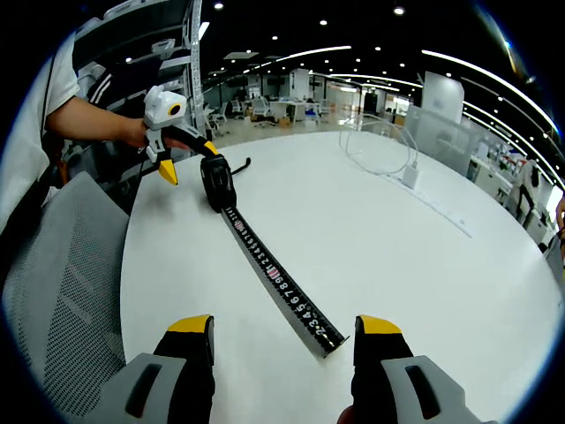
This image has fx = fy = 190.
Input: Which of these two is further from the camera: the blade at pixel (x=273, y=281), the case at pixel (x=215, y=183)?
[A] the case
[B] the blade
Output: [A]
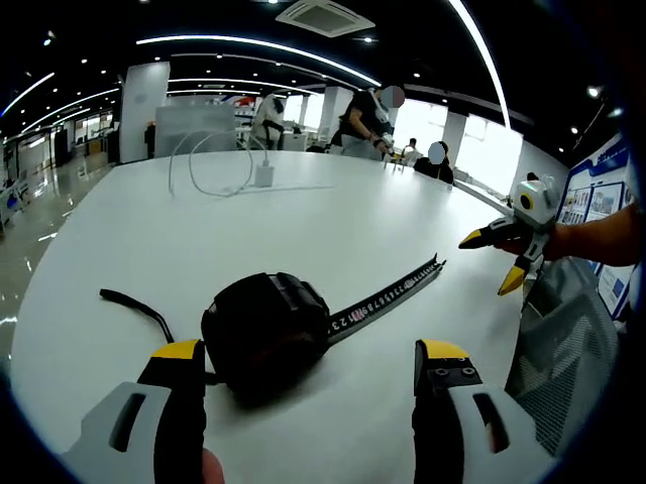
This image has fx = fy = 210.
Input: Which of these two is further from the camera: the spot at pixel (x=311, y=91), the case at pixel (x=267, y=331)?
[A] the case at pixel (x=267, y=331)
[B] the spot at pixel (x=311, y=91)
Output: [B]
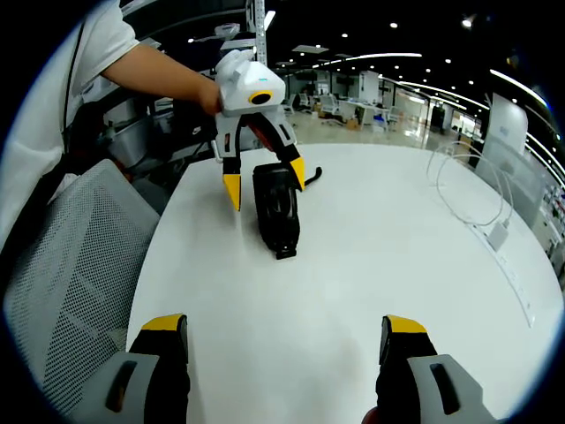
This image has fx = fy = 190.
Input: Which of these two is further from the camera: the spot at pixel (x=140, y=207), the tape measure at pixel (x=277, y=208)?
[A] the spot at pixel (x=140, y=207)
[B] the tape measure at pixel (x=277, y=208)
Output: [A]
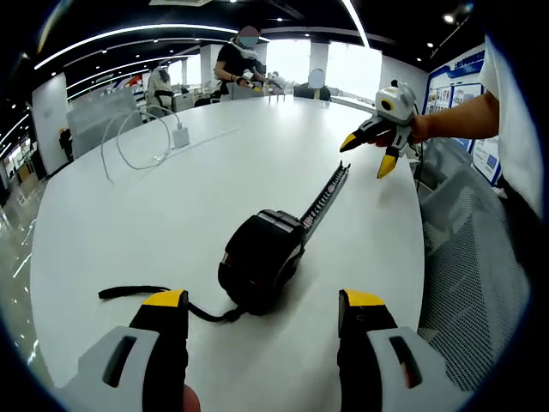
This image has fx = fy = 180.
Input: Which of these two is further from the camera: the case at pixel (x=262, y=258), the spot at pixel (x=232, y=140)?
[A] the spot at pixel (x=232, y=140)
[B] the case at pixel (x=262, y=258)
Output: [A]
